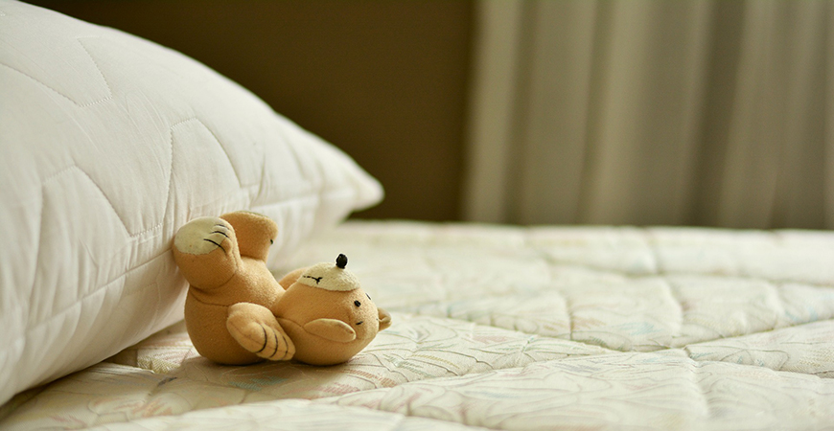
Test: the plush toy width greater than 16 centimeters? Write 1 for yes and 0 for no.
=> 0
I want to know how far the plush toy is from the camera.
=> 50.0 centimeters.
